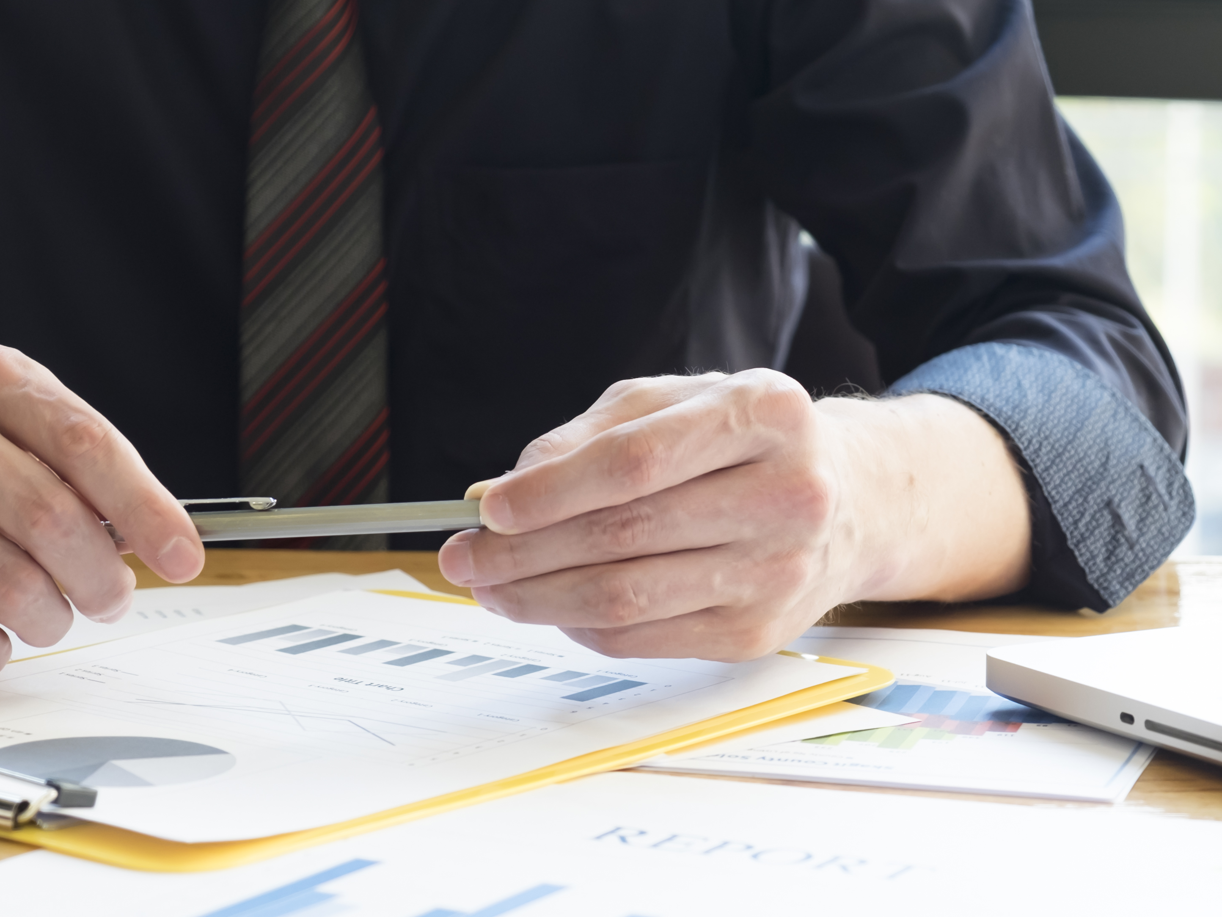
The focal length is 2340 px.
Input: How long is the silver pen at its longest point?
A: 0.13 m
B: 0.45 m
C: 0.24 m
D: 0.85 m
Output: A
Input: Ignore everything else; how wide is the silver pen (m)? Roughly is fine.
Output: 0.01 m
